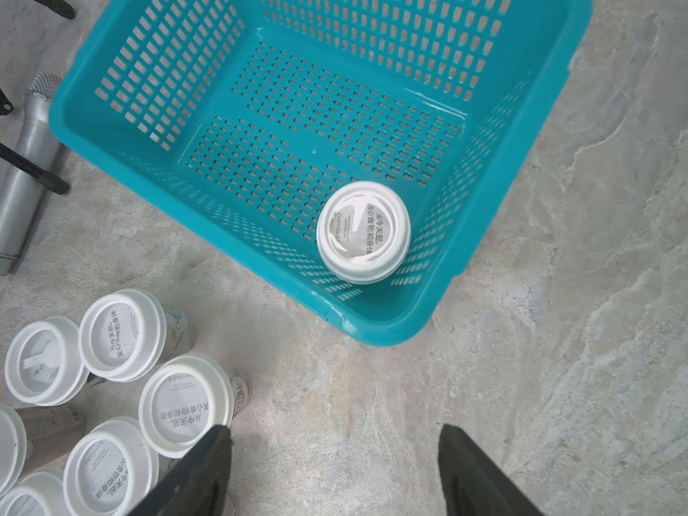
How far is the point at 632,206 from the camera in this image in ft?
0.887

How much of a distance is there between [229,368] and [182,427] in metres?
0.078

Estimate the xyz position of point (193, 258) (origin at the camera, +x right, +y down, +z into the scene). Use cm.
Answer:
(-17.2, 0.2, 32.4)

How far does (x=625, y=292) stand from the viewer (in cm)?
25.7

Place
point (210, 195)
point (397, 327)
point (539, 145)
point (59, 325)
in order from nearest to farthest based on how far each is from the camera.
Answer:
point (397, 327) < point (59, 325) < point (539, 145) < point (210, 195)

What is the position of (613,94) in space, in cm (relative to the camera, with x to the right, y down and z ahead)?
(25.7, -14.5, 29.3)

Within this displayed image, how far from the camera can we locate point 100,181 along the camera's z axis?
1.211 feet

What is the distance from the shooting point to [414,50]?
0.286 meters

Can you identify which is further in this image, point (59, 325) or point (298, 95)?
point (298, 95)

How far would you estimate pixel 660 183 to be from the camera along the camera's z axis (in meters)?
0.271

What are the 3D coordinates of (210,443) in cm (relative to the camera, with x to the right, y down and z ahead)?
(-3.7, 4.8, 7.7)

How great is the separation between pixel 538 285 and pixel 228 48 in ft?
1.352

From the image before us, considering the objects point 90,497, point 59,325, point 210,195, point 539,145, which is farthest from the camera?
point 210,195

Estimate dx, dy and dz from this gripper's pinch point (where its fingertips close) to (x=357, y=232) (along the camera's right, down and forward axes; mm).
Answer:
(12, -72, 129)

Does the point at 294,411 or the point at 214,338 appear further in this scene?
the point at 214,338

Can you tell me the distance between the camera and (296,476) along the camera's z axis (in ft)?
0.859

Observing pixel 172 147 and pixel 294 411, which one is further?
pixel 172 147

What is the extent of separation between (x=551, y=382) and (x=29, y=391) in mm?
453

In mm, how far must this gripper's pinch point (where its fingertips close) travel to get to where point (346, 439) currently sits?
199

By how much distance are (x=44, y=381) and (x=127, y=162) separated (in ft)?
0.640

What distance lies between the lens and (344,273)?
0.219 metres

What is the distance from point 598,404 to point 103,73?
0.513 m

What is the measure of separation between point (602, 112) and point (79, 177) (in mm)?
603

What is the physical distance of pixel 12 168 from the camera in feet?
1.133

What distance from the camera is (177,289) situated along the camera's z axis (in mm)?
320

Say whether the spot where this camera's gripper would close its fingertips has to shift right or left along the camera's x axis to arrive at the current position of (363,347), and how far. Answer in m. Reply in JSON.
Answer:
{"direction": "right", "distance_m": 0.021}

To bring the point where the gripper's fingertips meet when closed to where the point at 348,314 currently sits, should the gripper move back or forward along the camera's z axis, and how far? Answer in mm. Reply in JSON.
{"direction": "forward", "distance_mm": 87}
